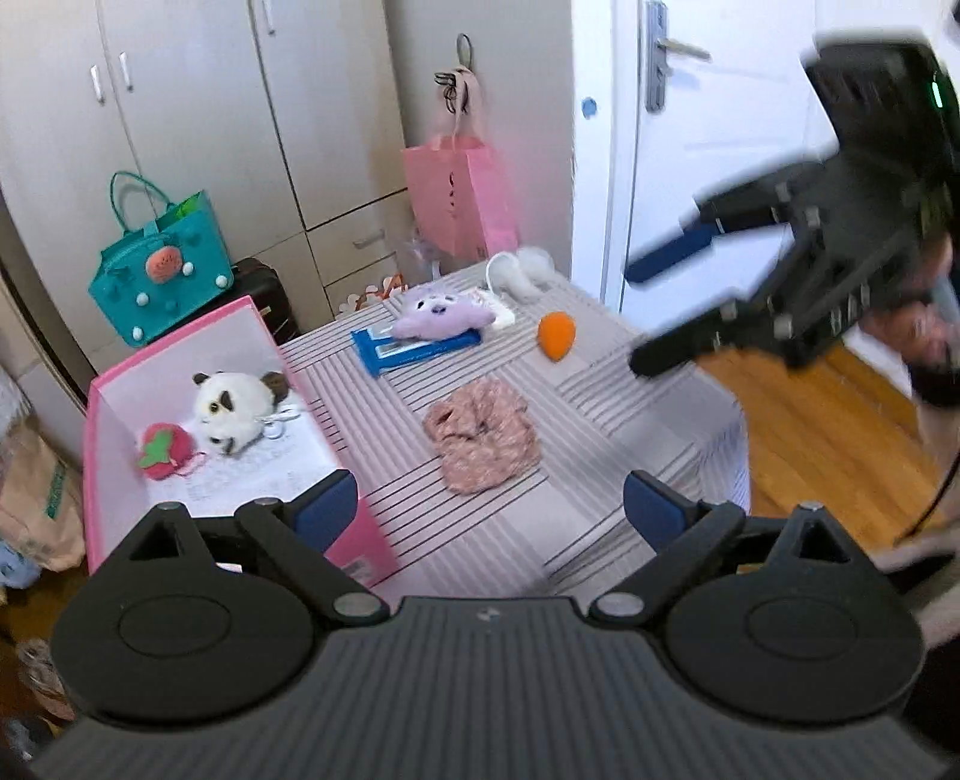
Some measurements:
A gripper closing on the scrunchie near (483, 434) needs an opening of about 8 cm.
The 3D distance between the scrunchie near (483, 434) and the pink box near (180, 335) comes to 32 cm.
